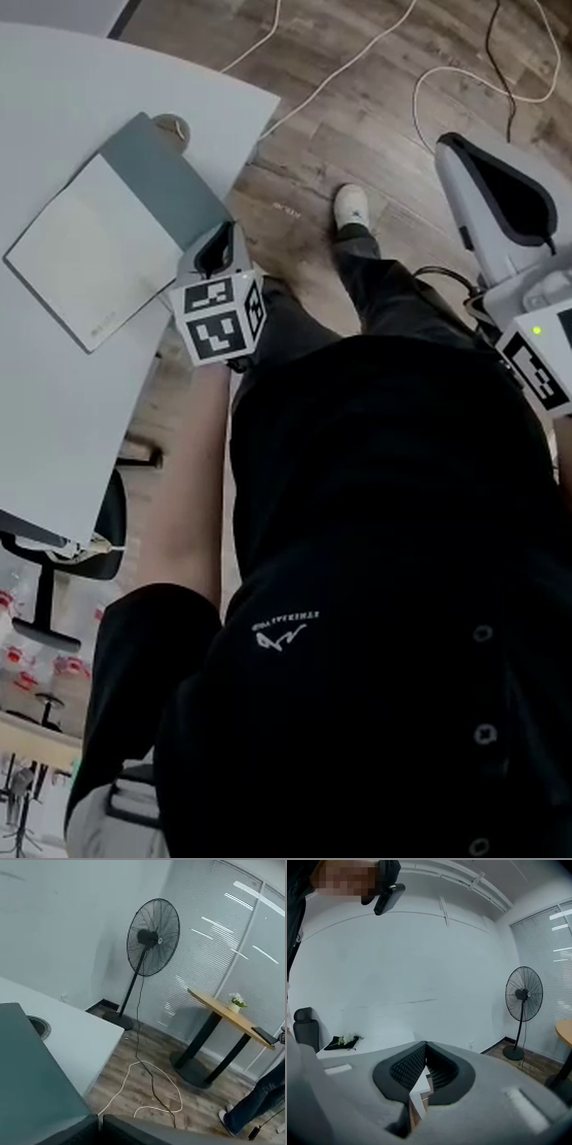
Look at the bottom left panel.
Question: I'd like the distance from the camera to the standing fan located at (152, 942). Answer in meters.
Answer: Roughly 1.656 m from the viewpoint.

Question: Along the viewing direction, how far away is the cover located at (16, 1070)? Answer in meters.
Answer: 0.089 m, roughly.

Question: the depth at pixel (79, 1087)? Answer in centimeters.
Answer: The depth is 12.1 cm.

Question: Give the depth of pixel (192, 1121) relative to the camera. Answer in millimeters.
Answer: Maybe 1102 mm.

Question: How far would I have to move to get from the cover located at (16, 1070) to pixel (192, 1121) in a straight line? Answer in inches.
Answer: roughly 58.6 in

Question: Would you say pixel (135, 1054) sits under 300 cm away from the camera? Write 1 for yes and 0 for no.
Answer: 1

